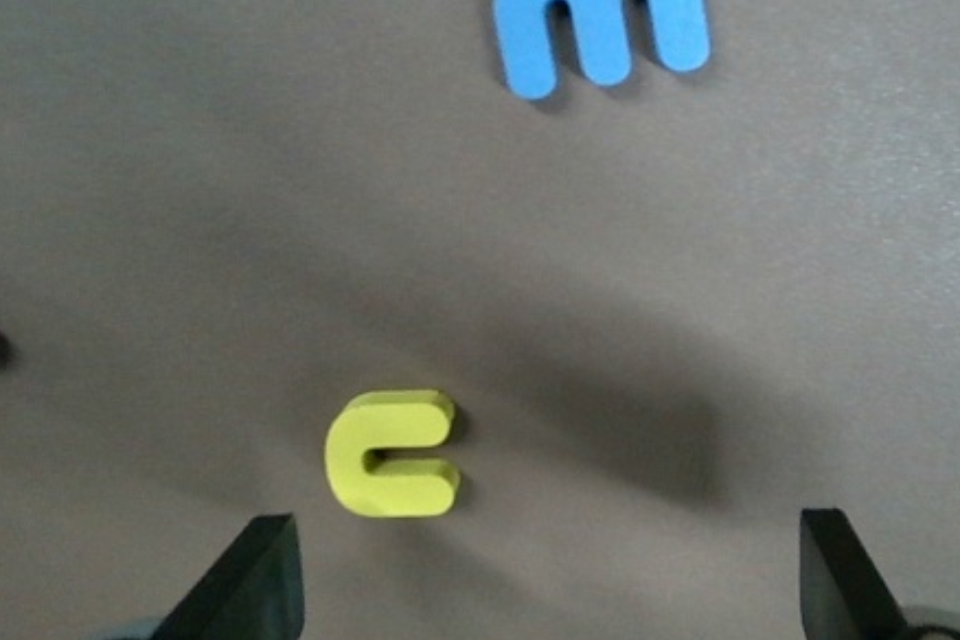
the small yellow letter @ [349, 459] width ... 2.1 centimetres
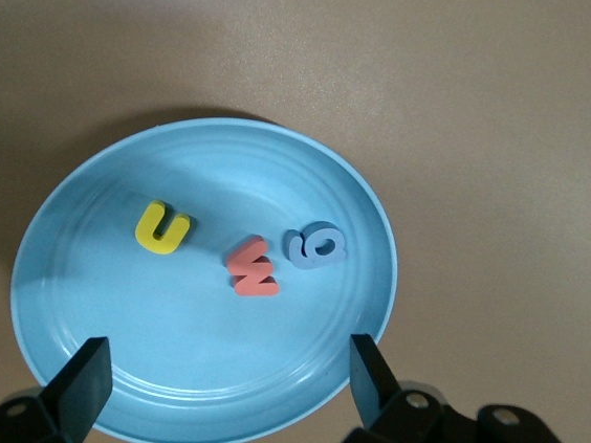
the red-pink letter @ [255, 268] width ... 2.3 centimetres
